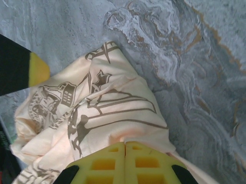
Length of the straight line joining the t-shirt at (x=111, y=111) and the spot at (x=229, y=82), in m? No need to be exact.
0.09

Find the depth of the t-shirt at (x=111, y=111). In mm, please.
119

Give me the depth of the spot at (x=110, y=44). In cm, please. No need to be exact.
15

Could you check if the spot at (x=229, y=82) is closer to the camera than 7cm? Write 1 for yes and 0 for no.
0

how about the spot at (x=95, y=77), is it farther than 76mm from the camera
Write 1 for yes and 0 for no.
1

